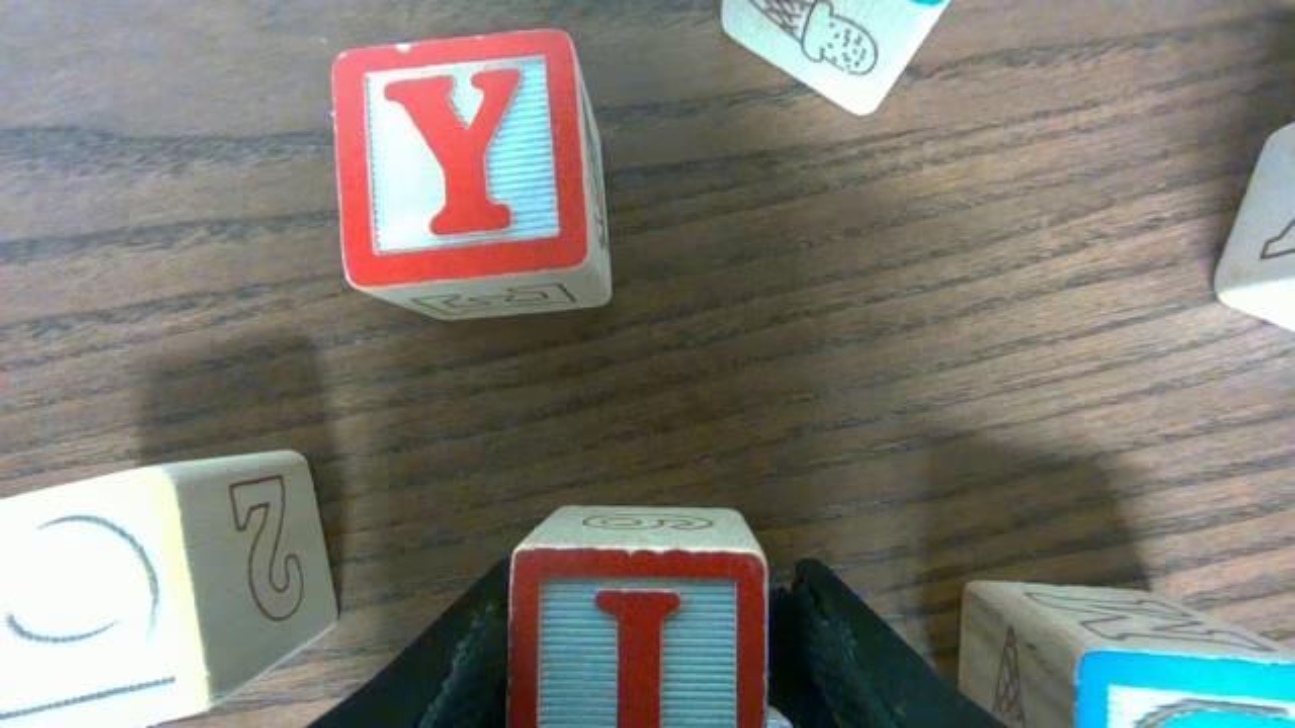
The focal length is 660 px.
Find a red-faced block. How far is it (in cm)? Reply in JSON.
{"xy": [640, 579], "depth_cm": 7.3}
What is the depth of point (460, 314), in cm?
10.3
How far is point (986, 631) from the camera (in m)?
0.09
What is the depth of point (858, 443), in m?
0.10
